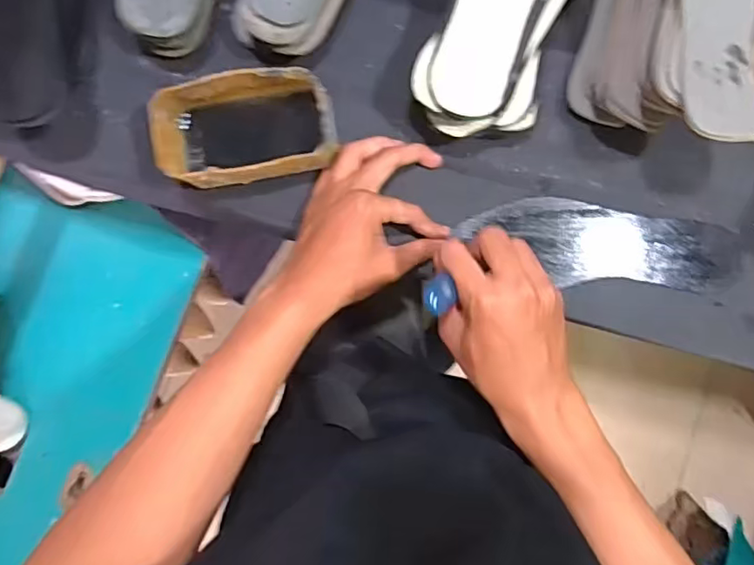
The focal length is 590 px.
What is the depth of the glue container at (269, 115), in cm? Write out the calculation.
Opposite edges: (150, 145), (333, 110)
Physical size ≈ 15.0 cm
Size in pixels = √((333 − 150)² + (145 − 110)²) = 186 px
Depth = focal length × physical size / size in pixels = 590 × 15.0 / 186 = 47.6 cm
